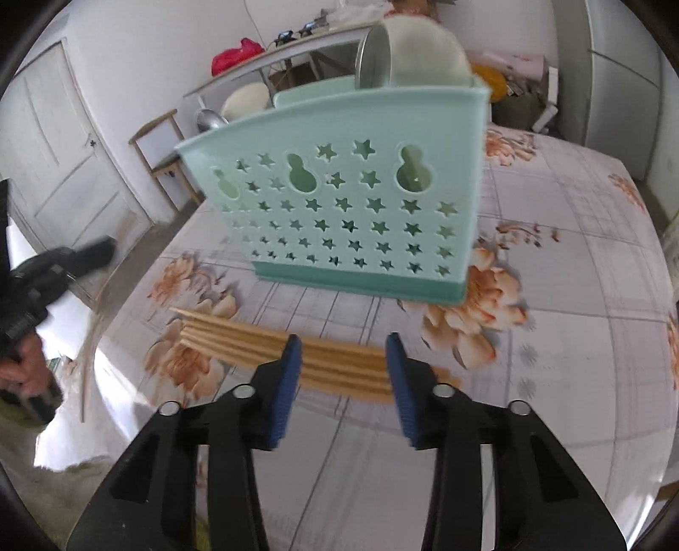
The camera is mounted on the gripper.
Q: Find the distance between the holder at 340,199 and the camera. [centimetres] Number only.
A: 13.9
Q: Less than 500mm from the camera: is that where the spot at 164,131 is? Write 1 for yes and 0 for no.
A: 0
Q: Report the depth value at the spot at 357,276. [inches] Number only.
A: 7.5
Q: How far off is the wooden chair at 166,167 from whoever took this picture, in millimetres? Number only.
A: 1133
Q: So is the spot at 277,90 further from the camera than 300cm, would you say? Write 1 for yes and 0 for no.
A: 0
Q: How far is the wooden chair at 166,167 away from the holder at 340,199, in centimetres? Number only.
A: 154.5
